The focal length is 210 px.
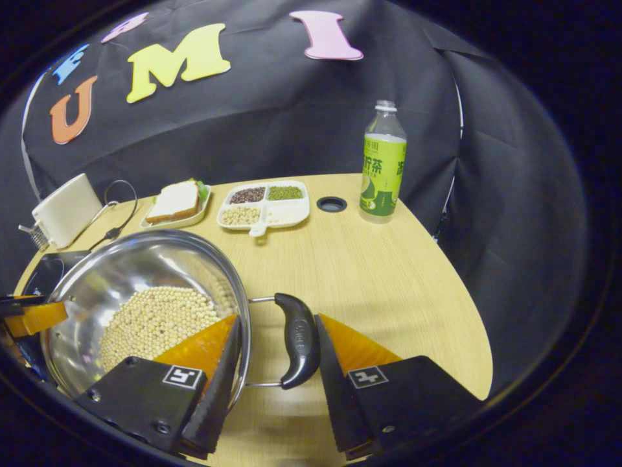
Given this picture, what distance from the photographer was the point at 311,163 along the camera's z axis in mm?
601

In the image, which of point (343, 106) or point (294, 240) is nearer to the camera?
point (294, 240)

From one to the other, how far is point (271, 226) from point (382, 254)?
16.9cm

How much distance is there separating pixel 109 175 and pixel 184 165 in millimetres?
326

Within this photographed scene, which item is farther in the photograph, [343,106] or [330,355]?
[343,106]

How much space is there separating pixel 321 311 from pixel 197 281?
143 millimetres

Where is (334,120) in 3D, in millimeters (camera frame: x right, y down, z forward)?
(83, -366, 518)

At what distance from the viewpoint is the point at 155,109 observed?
38.7 cm

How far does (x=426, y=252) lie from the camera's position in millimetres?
270

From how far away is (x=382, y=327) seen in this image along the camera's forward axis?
0.186 metres

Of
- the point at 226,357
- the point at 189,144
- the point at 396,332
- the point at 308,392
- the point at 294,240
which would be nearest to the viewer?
the point at 226,357

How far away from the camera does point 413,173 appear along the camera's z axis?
621 millimetres

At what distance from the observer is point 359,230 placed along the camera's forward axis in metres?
0.317

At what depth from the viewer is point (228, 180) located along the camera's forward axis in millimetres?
592

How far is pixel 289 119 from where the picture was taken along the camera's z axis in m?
0.503

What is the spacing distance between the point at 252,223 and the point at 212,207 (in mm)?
141

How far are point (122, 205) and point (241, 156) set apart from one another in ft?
1.346

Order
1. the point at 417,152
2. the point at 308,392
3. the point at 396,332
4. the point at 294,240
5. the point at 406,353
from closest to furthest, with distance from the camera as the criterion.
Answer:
the point at 308,392 → the point at 406,353 → the point at 396,332 → the point at 294,240 → the point at 417,152

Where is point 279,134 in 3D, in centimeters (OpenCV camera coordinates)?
(-7.8, -32.0, 52.9)

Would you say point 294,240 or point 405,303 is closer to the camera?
point 405,303

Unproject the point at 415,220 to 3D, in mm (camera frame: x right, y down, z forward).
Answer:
(185, -27, 333)

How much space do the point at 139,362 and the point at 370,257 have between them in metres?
0.268

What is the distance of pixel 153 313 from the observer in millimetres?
171
